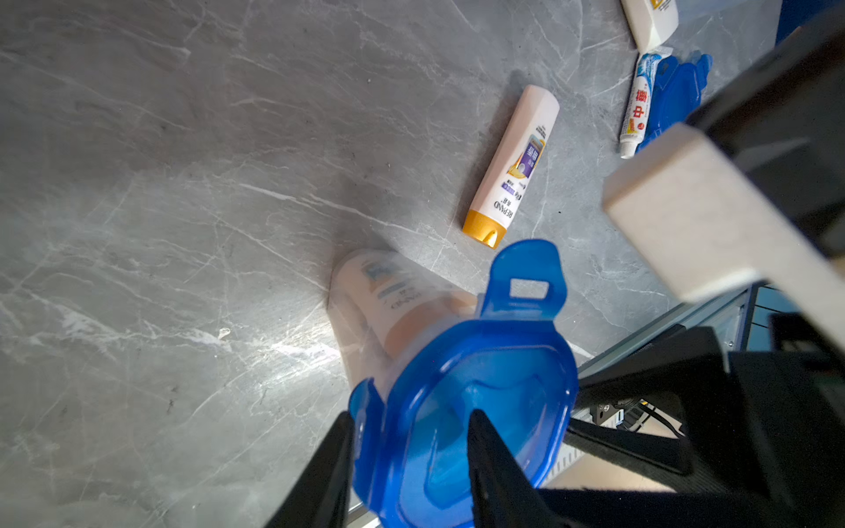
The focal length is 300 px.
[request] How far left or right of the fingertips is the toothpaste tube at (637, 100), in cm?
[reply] It's 22.1 centimeters right.
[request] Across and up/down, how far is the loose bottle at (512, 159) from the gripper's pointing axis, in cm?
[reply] It's 7.6 centimeters right and 4.9 centimeters up.
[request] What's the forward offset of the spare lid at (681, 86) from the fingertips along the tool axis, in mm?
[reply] Roughly 297 millimeters ahead of the tips.
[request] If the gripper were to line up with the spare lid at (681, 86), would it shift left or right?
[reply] Right, as far as I can tell.
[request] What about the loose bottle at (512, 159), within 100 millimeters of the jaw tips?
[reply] No.
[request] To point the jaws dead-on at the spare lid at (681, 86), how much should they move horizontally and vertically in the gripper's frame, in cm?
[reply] Shift 28.8 centimeters right and 10.0 centimeters up.
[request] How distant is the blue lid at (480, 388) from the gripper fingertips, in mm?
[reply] About 25 millimeters.
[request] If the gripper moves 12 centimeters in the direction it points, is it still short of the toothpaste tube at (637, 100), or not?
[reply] Yes.
